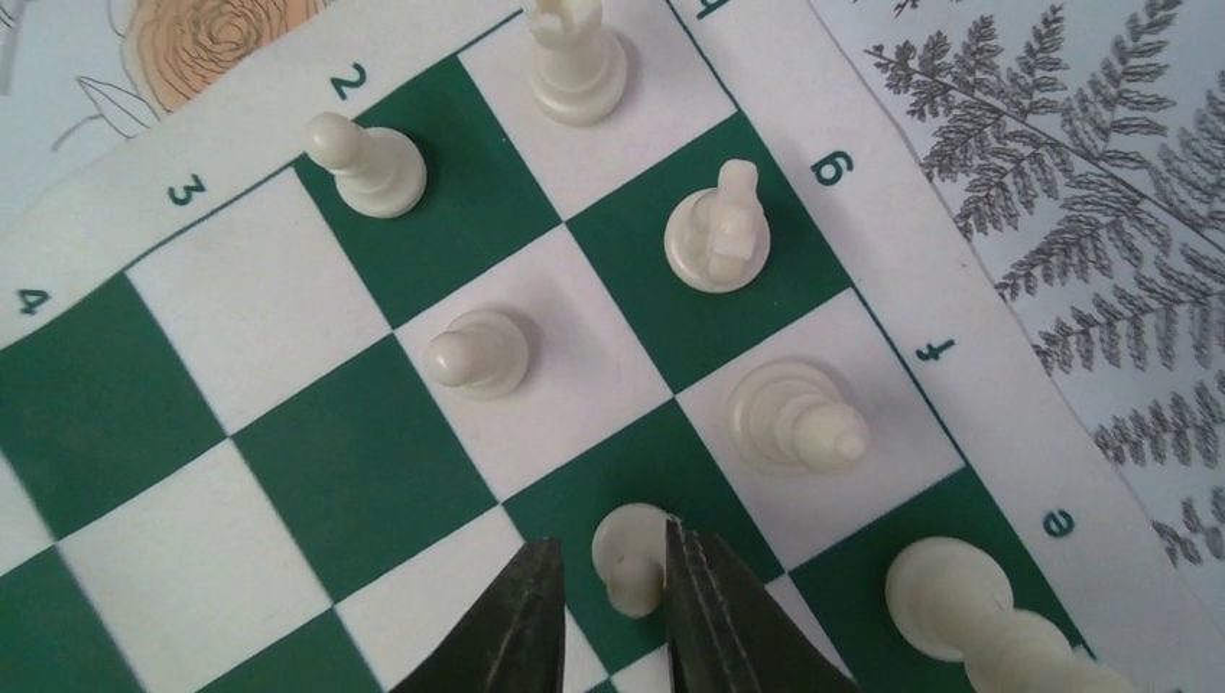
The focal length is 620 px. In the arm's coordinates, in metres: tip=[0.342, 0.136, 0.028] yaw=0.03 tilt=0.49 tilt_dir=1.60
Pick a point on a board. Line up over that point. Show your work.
Board: at (273, 506)
Where the gripper would land: (628, 560)
Offset right in the picture ≈ -0.066 m
Offset up in the picture ≈ 0.007 m
Picture right, in the arm's axes = (cos(yaw), sin(yaw)) = (cos(0.03), sin(0.03)) = (1.000, 0.030)
Picture up, in the arm's axes = (-sin(yaw), cos(yaw)) = (-0.030, 1.000)
Move = offset right * picture right + offset up * picture up = -0.066 * (1.000, 0.030) + 0.007 * (-0.030, 1.000) = (-0.066, 0.005) m
Goal = tip + move = (0.342, 0.136) + (-0.066, 0.005) = (0.276, 0.141) m
Length of the move = sqrt((-0.066)^2 + 0.005^2) = 0.066 m
Lined up already (within 0.02 m)? 0.066 >= 0.02, so no
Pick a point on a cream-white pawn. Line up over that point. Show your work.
Cream-white pawn: at (371, 159)
Where the gripper would land: (628, 560)
Offset right in the picture ≈ -0.041 m
Offset up in the picture ≈ 0.065 m
Picture right, in the arm's axes = (cos(yaw), sin(yaw)) = (cos(0.03), sin(0.03)) = (1.000, 0.030)
Picture up, in the arm's axes = (-sin(yaw), cos(yaw)) = (-0.030, 1.000)
Move = offset right * picture right + offset up * picture up = -0.041 * (1.000, 0.030) + 0.065 * (-0.030, 1.000) = (-0.043, 0.064) m
Goal = tip + move = (0.342, 0.136) + (-0.043, 0.064) = (0.299, 0.200) m
Length of the move = sqrt((-0.043)^2 + 0.064^2) = 0.077 m
Lined up already (within 0.02 m)? 0.077 >= 0.02, so no
